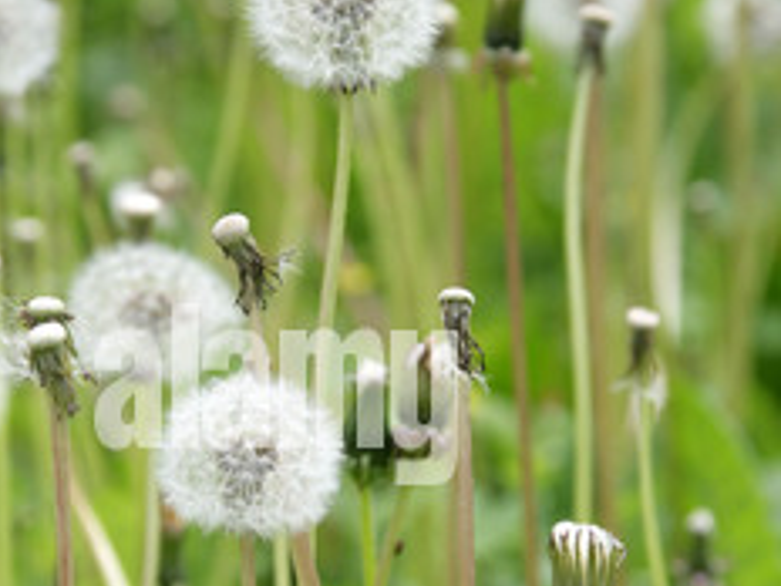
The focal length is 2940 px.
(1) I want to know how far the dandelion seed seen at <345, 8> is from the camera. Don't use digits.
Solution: sixty-eight centimetres
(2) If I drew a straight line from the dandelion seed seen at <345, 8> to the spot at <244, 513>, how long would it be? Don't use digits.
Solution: twelve centimetres
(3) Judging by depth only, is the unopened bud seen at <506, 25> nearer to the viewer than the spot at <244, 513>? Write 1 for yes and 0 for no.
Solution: 0
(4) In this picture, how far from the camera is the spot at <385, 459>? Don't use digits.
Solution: sixty-seven centimetres
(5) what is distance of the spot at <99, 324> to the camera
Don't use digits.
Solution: seventy-four centimetres
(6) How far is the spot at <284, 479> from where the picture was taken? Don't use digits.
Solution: sixty-four centimetres
